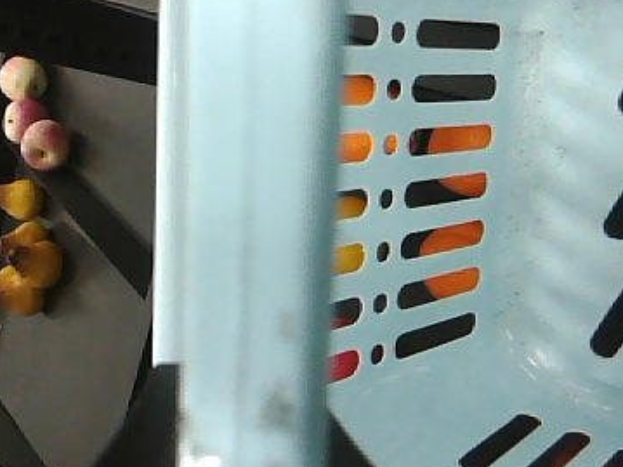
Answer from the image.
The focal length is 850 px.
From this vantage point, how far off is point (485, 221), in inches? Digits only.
12.9
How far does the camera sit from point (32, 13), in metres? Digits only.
0.730
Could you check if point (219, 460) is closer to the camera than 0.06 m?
no
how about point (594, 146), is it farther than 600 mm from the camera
no
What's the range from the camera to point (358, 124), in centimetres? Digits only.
28.7
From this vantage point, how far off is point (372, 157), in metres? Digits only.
0.293
